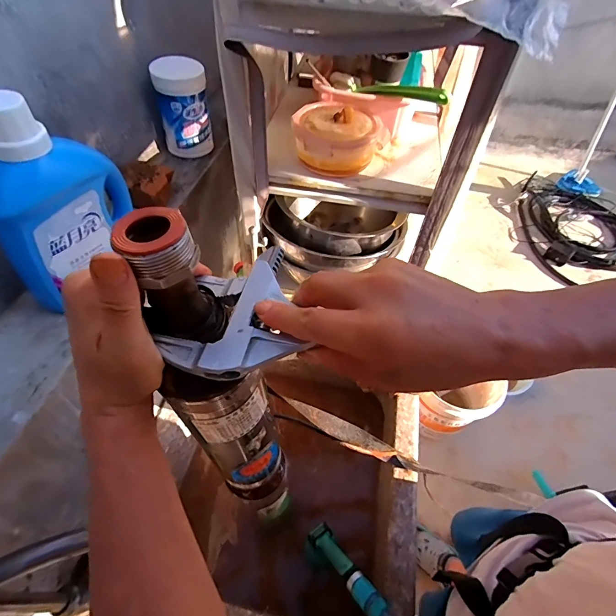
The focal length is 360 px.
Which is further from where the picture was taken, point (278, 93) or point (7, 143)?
point (278, 93)

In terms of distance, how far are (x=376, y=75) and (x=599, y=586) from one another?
72.3cm

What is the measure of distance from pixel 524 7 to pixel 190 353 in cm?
44.9

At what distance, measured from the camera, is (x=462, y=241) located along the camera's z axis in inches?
75.52

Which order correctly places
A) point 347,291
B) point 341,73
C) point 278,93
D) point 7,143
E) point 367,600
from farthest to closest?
point 278,93 > point 341,73 > point 367,600 > point 7,143 > point 347,291

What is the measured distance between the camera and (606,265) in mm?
1907

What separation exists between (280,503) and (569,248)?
6.934ft

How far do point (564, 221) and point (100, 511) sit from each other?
2.64 m

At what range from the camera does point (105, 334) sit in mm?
195

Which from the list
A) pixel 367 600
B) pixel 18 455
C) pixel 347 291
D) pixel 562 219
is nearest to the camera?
pixel 347 291

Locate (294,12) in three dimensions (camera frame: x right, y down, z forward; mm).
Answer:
(-15, -336, 406)

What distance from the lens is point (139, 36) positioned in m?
0.66

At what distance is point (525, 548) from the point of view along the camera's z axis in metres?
0.44

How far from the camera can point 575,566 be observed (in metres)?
0.34

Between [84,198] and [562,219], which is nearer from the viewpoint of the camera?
[84,198]

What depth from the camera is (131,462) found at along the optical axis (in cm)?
22.0

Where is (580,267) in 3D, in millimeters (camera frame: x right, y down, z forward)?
(1448, -216, 1897)

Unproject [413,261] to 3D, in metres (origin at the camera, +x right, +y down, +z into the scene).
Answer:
(0.193, -0.085, 0.648)

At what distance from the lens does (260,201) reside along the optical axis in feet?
2.06

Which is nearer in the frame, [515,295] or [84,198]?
[515,295]

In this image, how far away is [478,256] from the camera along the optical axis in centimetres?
190.6

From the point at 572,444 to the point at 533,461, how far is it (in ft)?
0.62

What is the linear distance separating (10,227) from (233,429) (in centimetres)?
34.0
